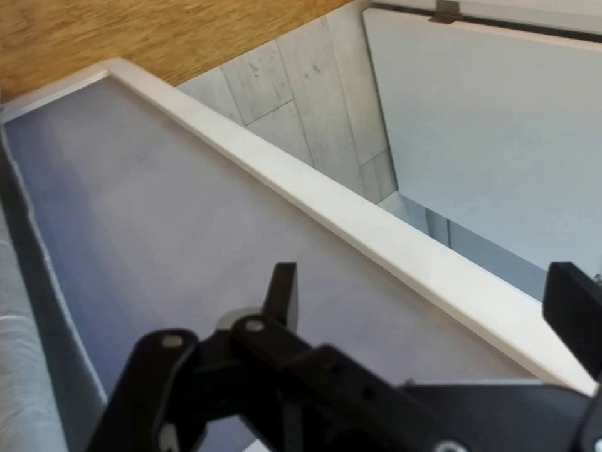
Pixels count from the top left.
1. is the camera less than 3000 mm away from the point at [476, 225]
yes
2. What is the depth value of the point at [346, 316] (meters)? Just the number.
0.422
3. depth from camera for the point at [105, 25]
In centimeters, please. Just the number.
107.3
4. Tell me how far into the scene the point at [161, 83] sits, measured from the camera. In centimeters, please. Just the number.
94.2
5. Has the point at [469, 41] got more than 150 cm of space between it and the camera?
no
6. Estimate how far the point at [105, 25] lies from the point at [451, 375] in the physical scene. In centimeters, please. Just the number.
107.1
